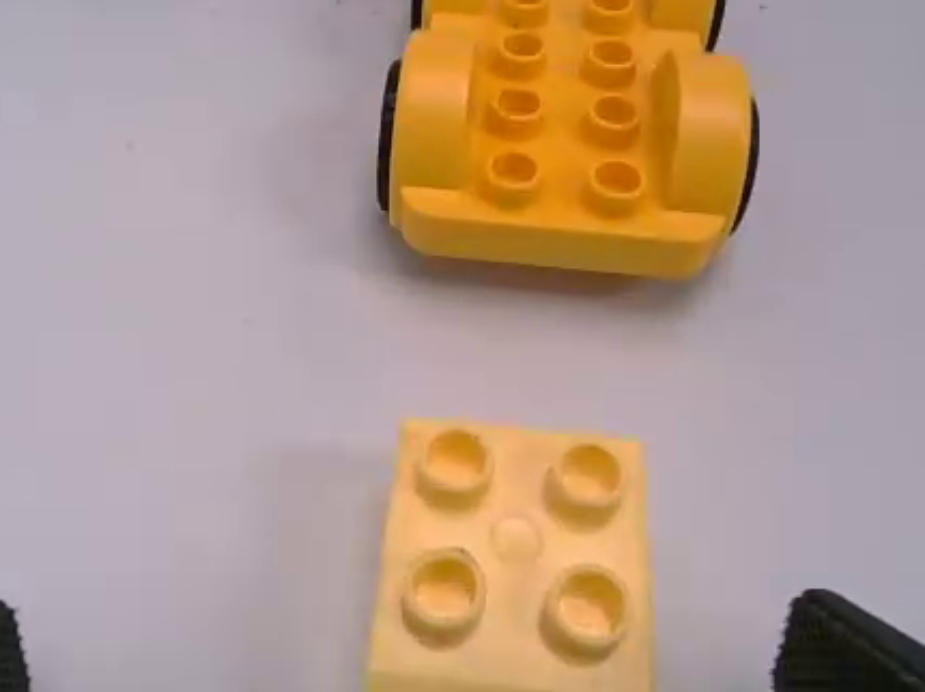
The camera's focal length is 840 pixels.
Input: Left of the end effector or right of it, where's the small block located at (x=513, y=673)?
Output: Right
